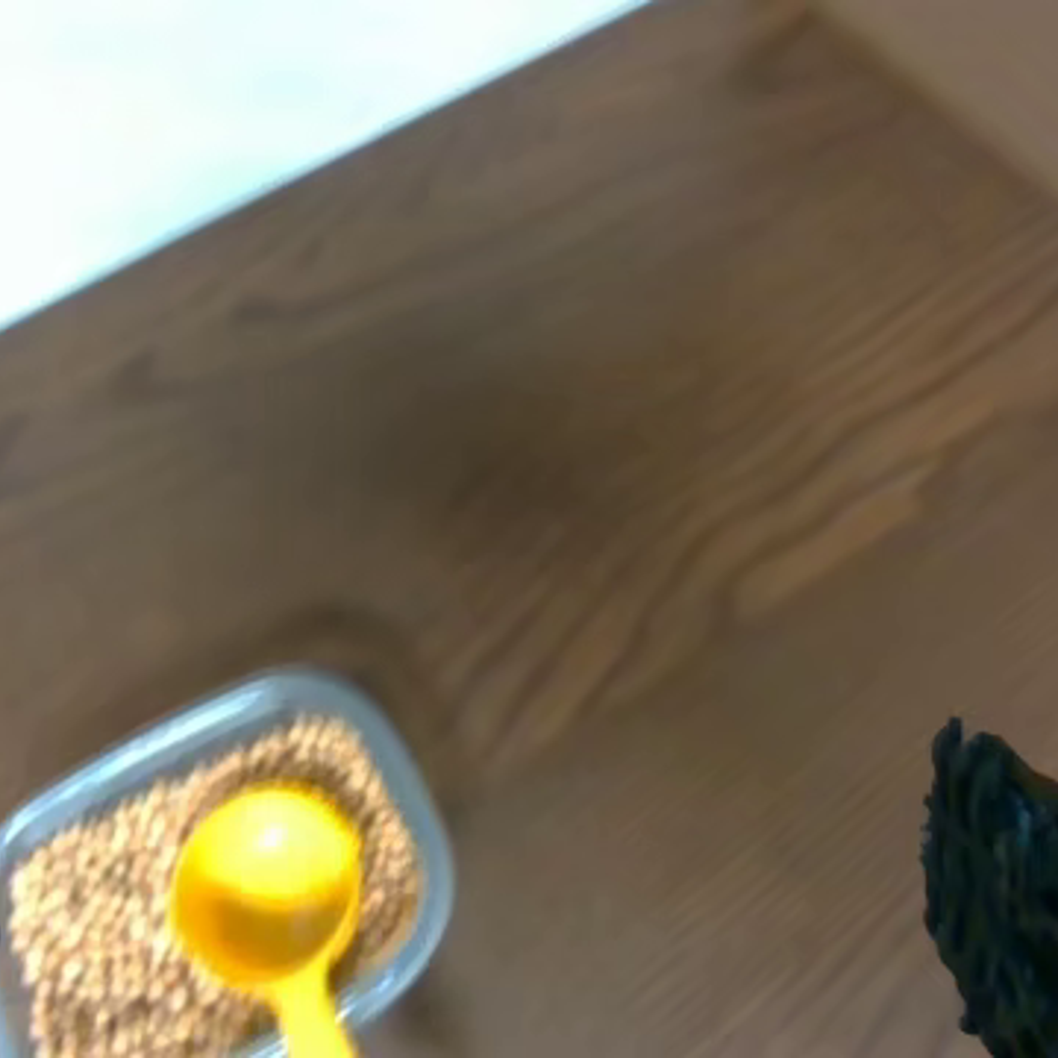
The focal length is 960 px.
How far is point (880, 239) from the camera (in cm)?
49.9
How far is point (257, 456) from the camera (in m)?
0.48
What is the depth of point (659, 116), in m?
0.56
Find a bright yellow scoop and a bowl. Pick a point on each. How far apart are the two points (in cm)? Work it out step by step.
Bright yellow scoop: at (263, 906), depth: about 33.1 cm
Bowl: at (283, 695), depth: about 34.7 cm
Gap in the image plane: about 7.1 cm
Depth gap = 34.7 - 33.1 = 1.6 cm
Total distance = sqrt(gap in the image plane^2 + depth gap^2) = sqrt(7.1^2 + 1.6^2) = 7.3 cm
